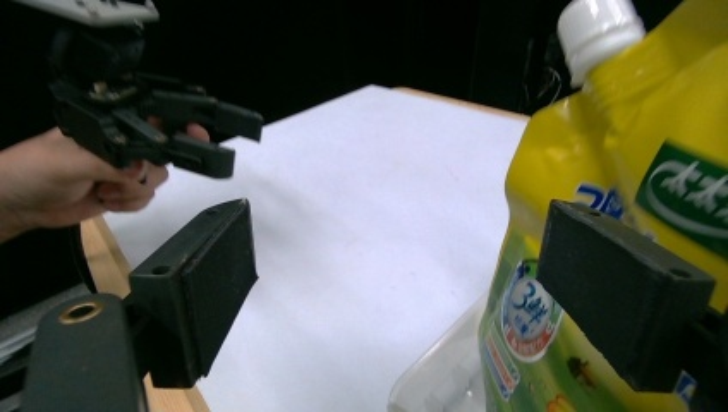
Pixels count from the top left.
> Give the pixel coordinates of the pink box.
I don't see any pink box in this image.
